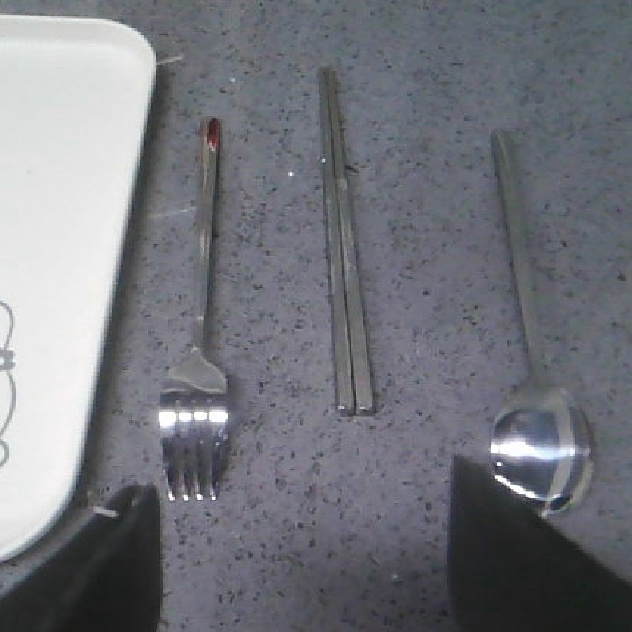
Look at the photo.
To grab the spoon handle at column 513, row 209, do I steer left or right?
Answer:
right
does the gripper need to shift left to line up with the fork
Answer yes or no.
Answer:
yes
Which vertical adjustment, up or down in the camera picture, aims the jaws straight at the spoon handle at column 513, row 209?
Answer:
up
Robot, how far forward along the tool axis is the spoon handle at column 513, row 209 from your fingertips (millimetres)?
Answer:
222
With 400 mm more along my pointing direction, would I still be short of the fork? Answer yes or no.
Answer:
no
